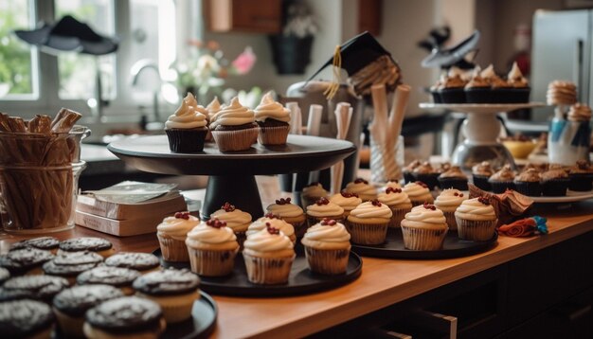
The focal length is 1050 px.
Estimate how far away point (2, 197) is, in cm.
150.9
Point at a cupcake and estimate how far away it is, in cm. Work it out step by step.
Location: (170, 292)
Opposite edges: (134, 286), (199, 295)
Span in pixels = √((199 - 134)² + (295 - 286)²) = 66 px
Actual span ≈ 7.3 cm
Distance = focal length · actual span / span in pixels = 1050 · 7.3 / 66 = 116.1 cm
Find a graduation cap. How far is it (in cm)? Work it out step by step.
Location: (69, 38)
Opposite edges: (14, 31), (117, 44)
Span in pixels = √((117 - 14)² + (44 - 31)²) = 104 px
Actual span ≈ 29.4 cm
Distance = focal length · actual span / span in pixels = 1050 · 29.4 / 104 = 296.8 cm
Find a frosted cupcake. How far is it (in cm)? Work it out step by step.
Location: (187, 127)
Opposite edges: (183, 152), (191, 94)
Span in pixels = √((191 - 183)² + (152 - 94)²) = 59 px
Actual span ≈ 8.3 cm
Distance = focal length · actual span / span in pixels = 1050 · 8.3 / 59 = 147.7 cm
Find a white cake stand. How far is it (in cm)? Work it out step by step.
Location: (480, 133)
Opposite edges: (422, 102), (514, 165)
Span in pixels = √((514 - 422)² + (165 - 102)²) = 112 px
Actual span ≈ 21.3 cm
Distance = focal length · actual span / span in pixels = 1050 · 21.3 / 112 = 199.7 cm
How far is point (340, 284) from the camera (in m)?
1.303
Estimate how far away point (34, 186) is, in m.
1.494
